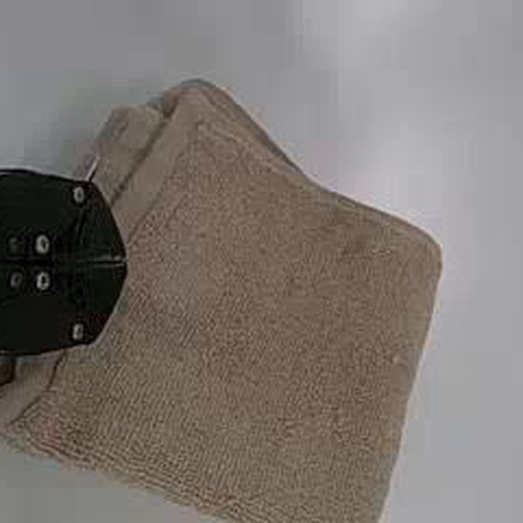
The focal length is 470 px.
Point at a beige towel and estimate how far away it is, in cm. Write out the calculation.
Pixel: (229, 399)
Edges: (142, 487), (321, 188)
Size in pixels = √((321 − 142)² + (487 − 188)²) = 348 px
Actual size ≈ 17.4 cm
Depth = focal length × actual size ÷ size in pixels = 470 × 17.4 ÷ 348 = 23.5 cm
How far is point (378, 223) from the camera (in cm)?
27.5
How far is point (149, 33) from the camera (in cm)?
29.0
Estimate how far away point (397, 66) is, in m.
0.404
